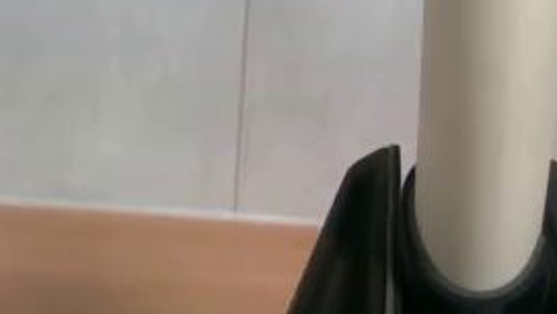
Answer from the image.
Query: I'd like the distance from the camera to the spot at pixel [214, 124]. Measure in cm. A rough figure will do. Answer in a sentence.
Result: The estimated depth of the spot at pixel [214, 124] from the camera is 64cm.
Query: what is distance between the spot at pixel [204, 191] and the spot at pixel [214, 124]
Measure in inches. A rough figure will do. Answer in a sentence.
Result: The real-world distance between the spot at pixel [204, 191] and the spot at pixel [214, 124] is approximately 3in.
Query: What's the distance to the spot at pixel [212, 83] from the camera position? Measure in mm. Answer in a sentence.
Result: Relative to the camera, the spot at pixel [212, 83] sits at a depth of 613mm.
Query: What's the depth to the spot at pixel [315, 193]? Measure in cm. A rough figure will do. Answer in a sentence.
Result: The z-distance from the camera to the spot at pixel [315, 193] is 67cm.
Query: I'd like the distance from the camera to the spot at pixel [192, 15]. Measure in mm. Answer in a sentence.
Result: Along the camera's viewing axis, the spot at pixel [192, 15] is 585mm out.
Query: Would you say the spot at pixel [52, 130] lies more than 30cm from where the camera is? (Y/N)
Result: Y
